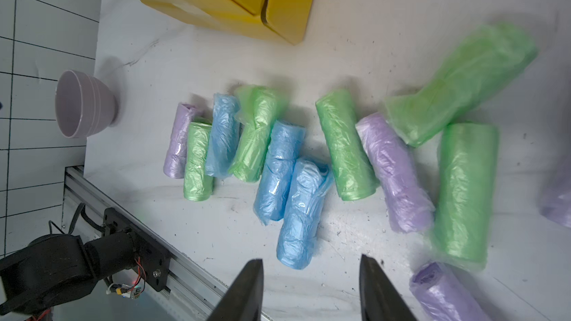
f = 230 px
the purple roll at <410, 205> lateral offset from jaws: 8.5 centimeters right.
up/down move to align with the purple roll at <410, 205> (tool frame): 4.7 centimeters down.
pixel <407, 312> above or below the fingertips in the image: Below.
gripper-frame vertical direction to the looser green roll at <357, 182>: Down.
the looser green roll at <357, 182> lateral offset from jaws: 4.4 centimeters right.
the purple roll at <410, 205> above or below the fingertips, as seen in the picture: Above.
